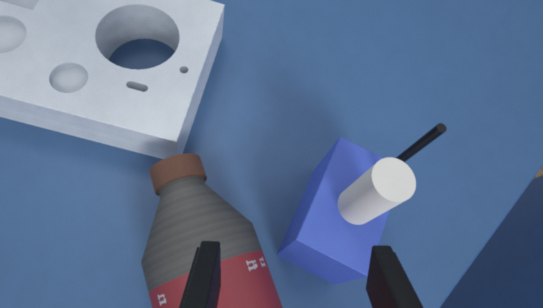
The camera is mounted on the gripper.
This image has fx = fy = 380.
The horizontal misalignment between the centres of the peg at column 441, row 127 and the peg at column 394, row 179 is 2.5 cm.
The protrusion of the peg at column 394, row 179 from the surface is 4.5 cm.
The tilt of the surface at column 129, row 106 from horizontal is 0°.
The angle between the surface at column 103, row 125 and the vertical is 1°.
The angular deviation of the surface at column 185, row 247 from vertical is 77°.
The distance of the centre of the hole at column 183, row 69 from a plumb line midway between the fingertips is 13.9 cm.
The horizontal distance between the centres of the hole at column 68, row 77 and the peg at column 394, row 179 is 18.2 cm.
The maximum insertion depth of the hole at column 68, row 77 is 0.5 cm.
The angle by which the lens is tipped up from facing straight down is 25°.
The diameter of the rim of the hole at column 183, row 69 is 0.6 cm.
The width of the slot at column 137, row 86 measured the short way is 0.5 cm.
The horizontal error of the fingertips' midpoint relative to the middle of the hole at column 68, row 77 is 16.2 cm.
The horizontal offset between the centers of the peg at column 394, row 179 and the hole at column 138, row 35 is 17.2 cm.
